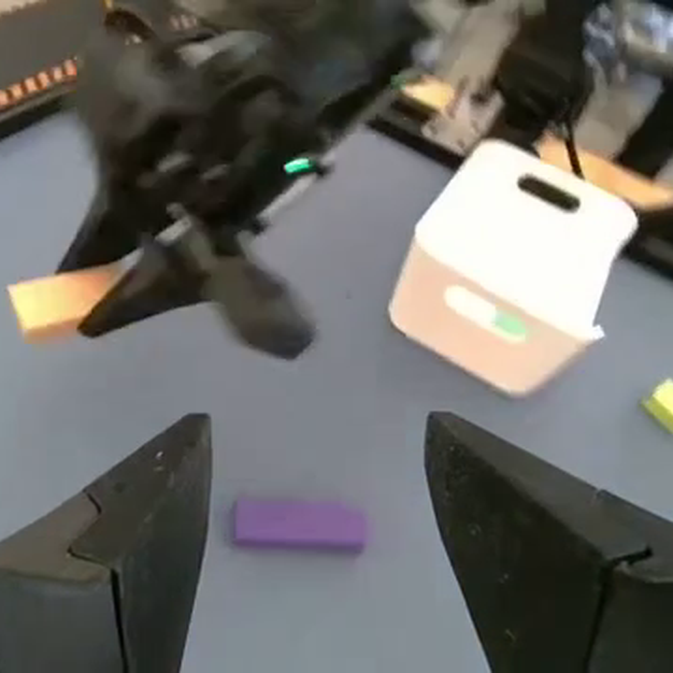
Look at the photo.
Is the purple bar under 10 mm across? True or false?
False.
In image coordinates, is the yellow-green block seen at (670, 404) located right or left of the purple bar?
Right.
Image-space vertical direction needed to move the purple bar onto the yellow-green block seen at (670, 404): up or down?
Up.
